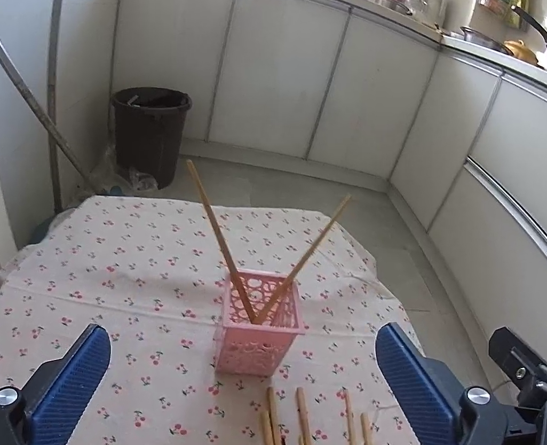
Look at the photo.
(1) Where along the depth axis is the surface at (479, 374), counting from the camera? Round it.
Solution: 74 cm
(2) What's the depth of the dark bin at pixel (150, 131) in this frame? Round it.
Solution: 89 cm
(3) Is the surface at (431, 190) or is the cherry-print tablecloth at pixel (117, 294) the farther one from the camera?
Solution: The surface at (431, 190)
(4) Estimate the camera's range to the pink lattice holder at pixel (259, 334). Round it.
Solution: 30 cm
(5) depth of the surface at (391, 208)
Round it.
Solution: 138 cm
(6) In terms of depth, which comes first from the camera: the surface at (448, 57) or the surface at (22, 409)?
Solution: The surface at (22, 409)
(7) Is the surface at (301, 80) less than 200 cm from the camera?
Solution: Yes
